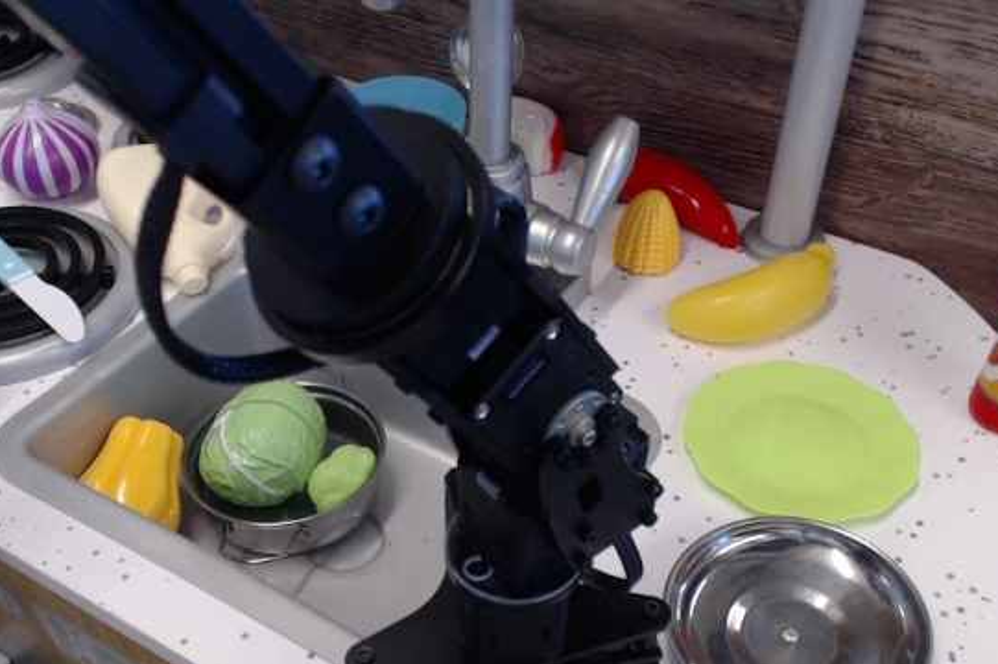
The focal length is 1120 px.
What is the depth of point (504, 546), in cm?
29.5
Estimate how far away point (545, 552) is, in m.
0.30
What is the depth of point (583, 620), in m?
0.35
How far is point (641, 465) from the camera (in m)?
0.30
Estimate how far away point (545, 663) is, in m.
0.34
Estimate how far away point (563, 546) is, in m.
0.28
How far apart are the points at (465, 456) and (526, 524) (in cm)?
2.5
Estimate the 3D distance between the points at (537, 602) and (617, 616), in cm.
5.8
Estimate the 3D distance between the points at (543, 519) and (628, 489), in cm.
2.4
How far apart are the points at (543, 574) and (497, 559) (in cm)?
1.3
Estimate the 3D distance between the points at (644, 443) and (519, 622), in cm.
6.6
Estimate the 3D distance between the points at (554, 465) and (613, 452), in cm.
2.2
